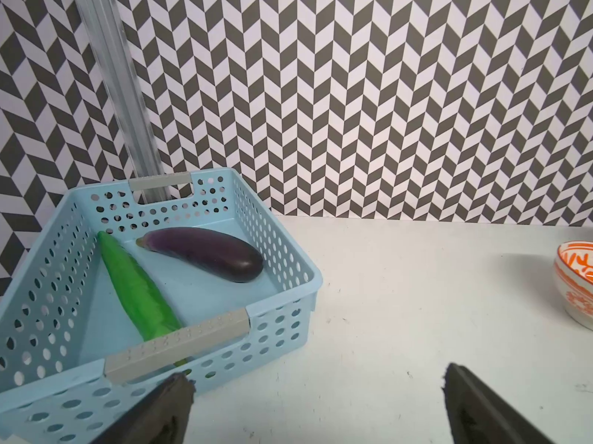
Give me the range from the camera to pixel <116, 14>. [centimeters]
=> It's roughly 33.9 centimeters from the lens.
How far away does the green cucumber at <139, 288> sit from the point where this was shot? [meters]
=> The green cucumber at <139, 288> sits about 0.252 meters away.
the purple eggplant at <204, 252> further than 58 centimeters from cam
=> No.
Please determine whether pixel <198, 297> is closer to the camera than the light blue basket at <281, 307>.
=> No.
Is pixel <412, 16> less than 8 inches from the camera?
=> No.
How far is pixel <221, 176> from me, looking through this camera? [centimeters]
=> Estimated at 39.5 centimeters.
